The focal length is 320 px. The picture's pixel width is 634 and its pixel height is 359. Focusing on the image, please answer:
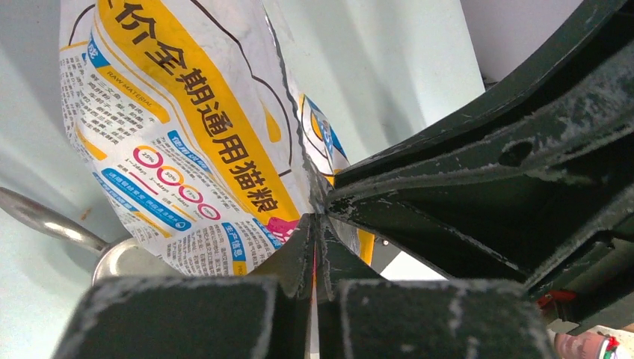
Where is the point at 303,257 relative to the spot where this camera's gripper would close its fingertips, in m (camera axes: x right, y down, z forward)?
(-0.003, 0.003, -0.057)

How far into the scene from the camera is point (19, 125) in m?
0.286

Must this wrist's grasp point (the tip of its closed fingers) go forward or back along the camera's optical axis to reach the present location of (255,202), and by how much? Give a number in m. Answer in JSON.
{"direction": "forward", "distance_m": 0.045}

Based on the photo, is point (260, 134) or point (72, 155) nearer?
point (260, 134)

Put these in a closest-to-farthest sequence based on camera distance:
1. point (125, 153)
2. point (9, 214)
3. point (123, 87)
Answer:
point (123, 87) < point (125, 153) < point (9, 214)

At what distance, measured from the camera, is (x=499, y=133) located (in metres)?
0.099

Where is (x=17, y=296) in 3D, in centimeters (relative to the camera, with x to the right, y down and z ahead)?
(-27.9, 10.8, 29.5)

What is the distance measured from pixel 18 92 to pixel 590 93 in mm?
397

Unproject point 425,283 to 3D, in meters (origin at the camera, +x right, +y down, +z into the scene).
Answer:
(0.011, 0.011, 0.033)

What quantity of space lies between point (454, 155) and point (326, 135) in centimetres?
11.7

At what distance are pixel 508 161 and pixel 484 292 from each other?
7.0 cm

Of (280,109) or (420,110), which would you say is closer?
(280,109)

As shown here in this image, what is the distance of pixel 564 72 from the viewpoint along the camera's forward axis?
94 millimetres

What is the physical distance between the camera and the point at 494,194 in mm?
109

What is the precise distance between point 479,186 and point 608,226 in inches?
1.35

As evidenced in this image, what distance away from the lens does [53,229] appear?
0.274 metres

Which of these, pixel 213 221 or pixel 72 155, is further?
pixel 72 155

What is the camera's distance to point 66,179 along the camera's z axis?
0.307 meters

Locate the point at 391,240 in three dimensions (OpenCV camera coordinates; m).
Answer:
(0.031, 0.026, 0.139)

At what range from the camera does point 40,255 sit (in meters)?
0.301

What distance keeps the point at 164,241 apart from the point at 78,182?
13.4cm

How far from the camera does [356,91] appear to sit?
1.596ft

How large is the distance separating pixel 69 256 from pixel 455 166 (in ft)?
1.201

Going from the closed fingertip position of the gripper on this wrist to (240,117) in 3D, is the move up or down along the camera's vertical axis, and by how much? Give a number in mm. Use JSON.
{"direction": "up", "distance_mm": 49}

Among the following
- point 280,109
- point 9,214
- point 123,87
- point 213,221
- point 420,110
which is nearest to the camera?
point 280,109

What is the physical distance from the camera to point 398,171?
0.401 ft

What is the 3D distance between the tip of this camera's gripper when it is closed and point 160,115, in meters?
0.101
